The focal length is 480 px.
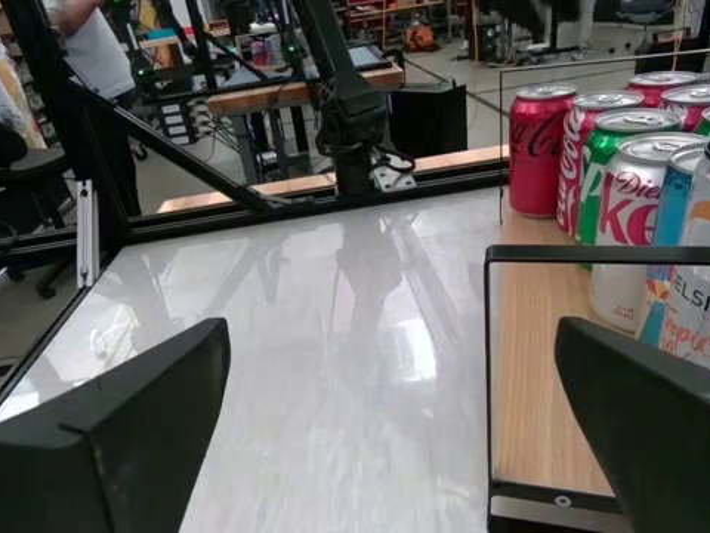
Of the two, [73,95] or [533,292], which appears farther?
[73,95]

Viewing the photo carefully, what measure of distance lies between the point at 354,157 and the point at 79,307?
0.405m

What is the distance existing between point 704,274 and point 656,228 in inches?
3.51

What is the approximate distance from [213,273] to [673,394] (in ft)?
1.890

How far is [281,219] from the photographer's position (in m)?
0.712

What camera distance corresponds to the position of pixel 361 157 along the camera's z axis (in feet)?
2.255

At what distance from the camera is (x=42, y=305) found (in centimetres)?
243.4

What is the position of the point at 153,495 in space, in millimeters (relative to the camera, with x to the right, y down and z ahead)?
(-31, 35, 74)

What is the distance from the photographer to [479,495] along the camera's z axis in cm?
29.7

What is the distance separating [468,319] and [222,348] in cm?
37.3

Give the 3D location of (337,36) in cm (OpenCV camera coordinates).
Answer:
(-2.3, -30.7, 64.1)

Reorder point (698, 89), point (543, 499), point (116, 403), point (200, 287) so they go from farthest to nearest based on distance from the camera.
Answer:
point (200, 287), point (698, 89), point (543, 499), point (116, 403)

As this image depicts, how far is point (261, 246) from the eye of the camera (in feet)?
2.129

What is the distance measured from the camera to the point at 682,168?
0.751 ft

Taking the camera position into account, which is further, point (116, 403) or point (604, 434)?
point (604, 434)

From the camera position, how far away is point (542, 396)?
0.979ft

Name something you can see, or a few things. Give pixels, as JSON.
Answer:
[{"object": "person", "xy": [90, 52]}]

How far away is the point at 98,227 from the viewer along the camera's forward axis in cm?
68.0
